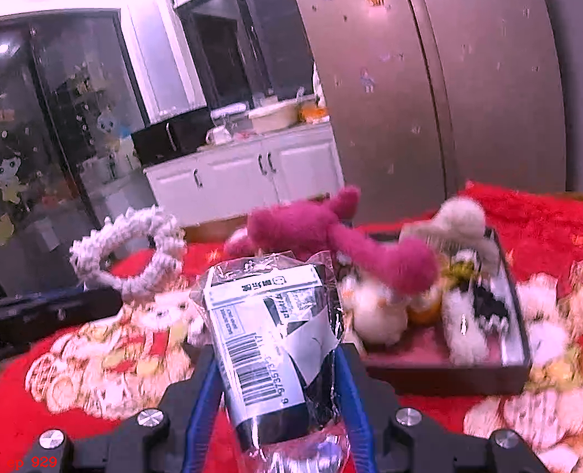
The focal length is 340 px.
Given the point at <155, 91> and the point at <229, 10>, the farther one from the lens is the point at <155, 91>.
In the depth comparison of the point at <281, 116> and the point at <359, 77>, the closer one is the point at <359, 77>.
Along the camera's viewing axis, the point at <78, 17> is 5.3 ft out.
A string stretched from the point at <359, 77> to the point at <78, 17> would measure 6.5 ft.
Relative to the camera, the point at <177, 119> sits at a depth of 6.1 ft.
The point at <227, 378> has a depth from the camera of 0.3 ft.
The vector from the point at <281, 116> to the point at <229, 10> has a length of 3.1 ft.
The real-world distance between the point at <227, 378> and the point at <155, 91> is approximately 8.5 ft.
